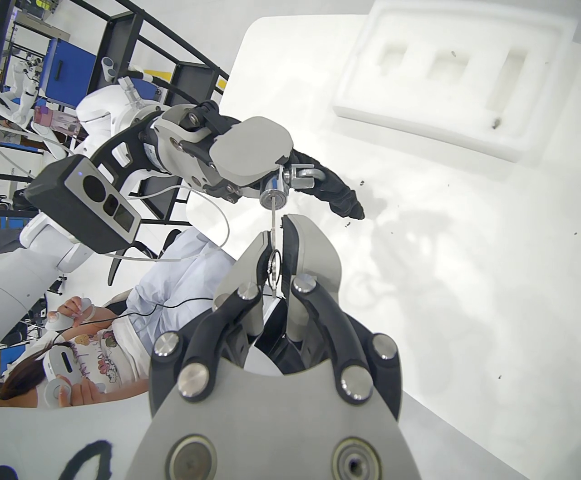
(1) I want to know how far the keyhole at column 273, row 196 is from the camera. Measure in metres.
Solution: Roughly 0.144 meters
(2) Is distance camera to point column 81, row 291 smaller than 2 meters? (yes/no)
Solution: No
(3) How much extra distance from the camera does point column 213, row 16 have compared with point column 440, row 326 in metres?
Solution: Roughly 1.294 meters
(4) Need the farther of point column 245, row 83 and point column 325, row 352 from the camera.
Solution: Point column 245, row 83
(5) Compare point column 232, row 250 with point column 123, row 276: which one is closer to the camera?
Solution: Point column 232, row 250
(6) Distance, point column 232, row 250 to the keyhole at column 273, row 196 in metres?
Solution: Roughly 0.455 meters
